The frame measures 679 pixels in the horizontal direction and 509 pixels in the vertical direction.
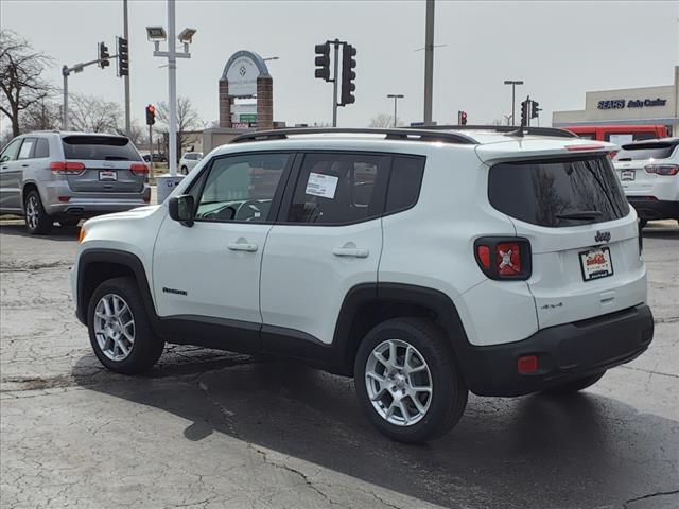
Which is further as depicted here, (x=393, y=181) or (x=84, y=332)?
(x=84, y=332)

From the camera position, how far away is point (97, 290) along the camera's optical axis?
6098 millimetres

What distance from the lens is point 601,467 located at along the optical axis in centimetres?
420

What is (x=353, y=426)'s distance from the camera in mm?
4840

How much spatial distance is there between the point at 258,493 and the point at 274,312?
1.35 meters

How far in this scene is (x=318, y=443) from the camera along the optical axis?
14.9 feet

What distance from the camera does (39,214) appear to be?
1406 cm

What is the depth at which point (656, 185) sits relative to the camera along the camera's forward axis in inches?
574

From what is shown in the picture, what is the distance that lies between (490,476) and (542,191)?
152 cm

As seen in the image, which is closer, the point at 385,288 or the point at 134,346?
the point at 385,288

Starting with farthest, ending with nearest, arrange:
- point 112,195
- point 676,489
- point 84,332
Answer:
point 112,195, point 84,332, point 676,489

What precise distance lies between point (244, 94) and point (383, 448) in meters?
29.7

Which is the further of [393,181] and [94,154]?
[94,154]

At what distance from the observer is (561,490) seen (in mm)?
3906

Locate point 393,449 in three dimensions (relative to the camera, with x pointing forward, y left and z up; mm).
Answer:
(4469, -298, -1084)

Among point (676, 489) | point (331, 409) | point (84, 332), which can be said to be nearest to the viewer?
point (676, 489)

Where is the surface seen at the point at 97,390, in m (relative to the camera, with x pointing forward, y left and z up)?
(5.59, 1.69, -0.95)

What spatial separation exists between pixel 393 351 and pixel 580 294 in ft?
3.48

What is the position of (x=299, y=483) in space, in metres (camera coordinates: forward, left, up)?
(4.01, 0.20, -1.14)

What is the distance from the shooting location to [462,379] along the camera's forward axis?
171 inches

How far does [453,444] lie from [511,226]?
52.1 inches

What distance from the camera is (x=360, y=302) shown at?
14.9ft

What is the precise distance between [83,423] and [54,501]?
1.11 metres
